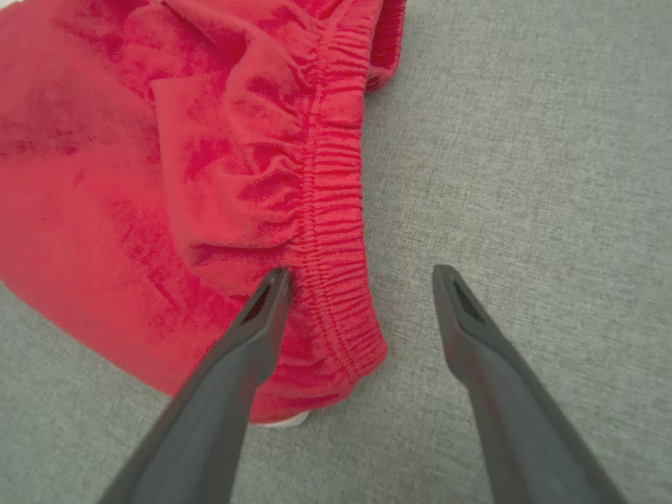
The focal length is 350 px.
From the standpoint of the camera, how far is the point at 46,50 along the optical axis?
13.6 cm

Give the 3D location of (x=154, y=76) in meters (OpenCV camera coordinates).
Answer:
(-0.070, -0.068, 0.136)

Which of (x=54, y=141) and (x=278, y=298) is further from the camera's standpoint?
(x=54, y=141)

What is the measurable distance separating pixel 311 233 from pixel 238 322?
0.108 ft

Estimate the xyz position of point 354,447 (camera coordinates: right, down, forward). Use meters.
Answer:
(0.006, 0.065, 0.116)

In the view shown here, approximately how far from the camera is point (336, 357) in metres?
0.11

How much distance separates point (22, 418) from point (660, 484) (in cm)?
23.4

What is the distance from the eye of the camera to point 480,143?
146mm

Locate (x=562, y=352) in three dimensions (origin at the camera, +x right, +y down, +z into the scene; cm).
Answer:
(7.4, 3.3, 11.2)

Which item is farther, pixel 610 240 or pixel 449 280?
pixel 610 240

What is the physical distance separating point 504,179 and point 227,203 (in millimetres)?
105

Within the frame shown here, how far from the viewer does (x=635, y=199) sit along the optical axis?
4.94 inches

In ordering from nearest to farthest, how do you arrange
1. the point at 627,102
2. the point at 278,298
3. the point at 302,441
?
the point at 278,298
the point at 302,441
the point at 627,102

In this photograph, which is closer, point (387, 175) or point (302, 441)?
point (302, 441)

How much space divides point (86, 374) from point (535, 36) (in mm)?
255

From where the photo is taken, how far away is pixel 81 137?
14.9 cm

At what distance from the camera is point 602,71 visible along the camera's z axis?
0.492 ft

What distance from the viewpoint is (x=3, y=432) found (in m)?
0.15

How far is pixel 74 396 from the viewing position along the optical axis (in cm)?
14.6

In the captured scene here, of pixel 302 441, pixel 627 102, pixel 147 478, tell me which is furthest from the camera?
pixel 627 102

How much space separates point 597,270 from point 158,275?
0.15 m

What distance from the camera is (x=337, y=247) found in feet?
0.35

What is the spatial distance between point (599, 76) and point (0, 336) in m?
0.30
